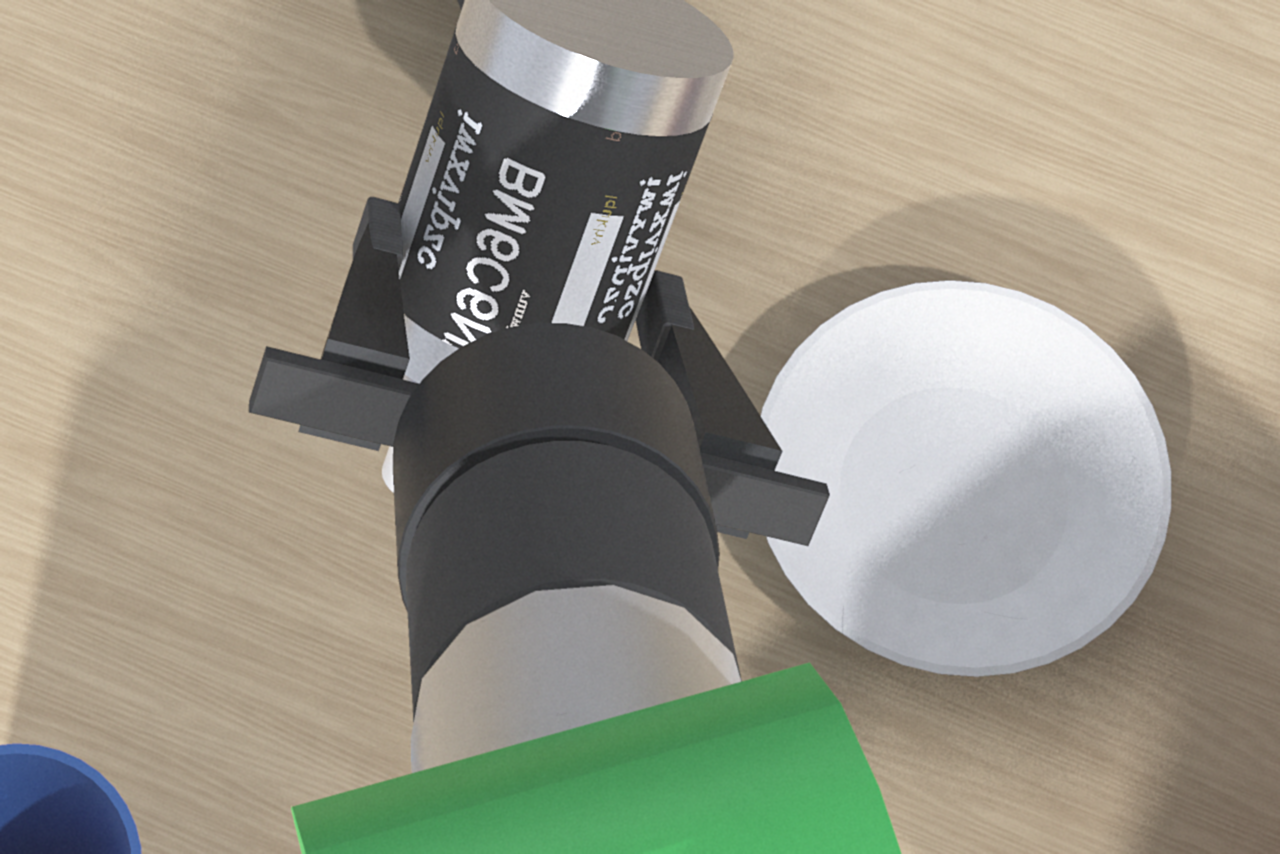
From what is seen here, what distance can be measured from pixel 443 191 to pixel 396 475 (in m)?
0.095

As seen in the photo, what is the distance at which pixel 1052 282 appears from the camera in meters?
1.075

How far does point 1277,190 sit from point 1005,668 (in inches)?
8.58

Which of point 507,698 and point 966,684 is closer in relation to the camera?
point 507,698

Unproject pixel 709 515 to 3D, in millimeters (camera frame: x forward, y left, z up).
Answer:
(624, -14, -18)

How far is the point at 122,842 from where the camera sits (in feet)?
2.970

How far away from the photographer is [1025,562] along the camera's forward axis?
103.2 cm

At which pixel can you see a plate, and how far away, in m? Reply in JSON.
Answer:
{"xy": [969, 477], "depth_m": 1.042}

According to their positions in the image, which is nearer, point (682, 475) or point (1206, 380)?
point (682, 475)

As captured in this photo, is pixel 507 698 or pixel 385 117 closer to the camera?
pixel 507 698

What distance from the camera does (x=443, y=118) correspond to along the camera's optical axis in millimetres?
713

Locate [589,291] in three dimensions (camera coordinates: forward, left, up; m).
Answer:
(0.718, 0.012, 0.032)

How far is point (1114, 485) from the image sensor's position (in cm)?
103.4

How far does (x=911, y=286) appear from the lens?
1.044 m

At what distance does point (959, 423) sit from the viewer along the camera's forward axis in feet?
3.442

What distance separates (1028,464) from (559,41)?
399 mm

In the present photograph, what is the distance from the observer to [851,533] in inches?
40.65

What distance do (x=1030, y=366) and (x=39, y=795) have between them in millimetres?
365
